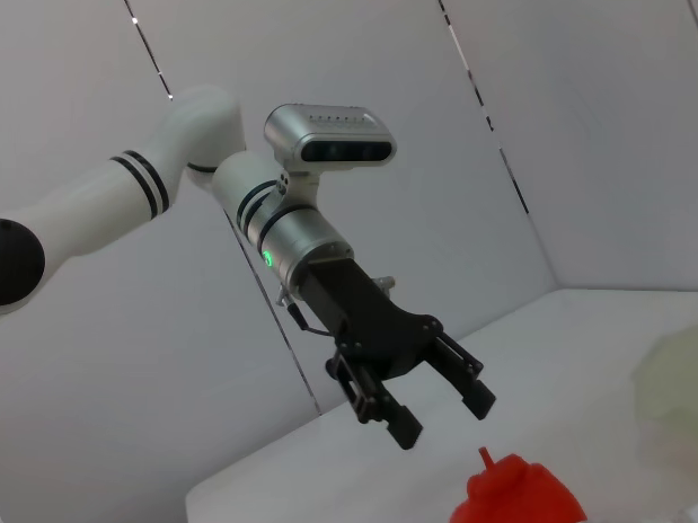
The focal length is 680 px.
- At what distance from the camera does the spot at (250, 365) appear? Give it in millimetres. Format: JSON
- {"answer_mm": 930}
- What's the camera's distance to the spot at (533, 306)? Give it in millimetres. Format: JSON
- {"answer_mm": 1001}
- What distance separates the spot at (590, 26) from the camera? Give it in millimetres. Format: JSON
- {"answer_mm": 728}
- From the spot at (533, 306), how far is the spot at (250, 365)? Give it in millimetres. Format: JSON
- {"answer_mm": 418}
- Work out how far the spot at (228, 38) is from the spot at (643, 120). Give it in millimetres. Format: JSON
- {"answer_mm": 521}
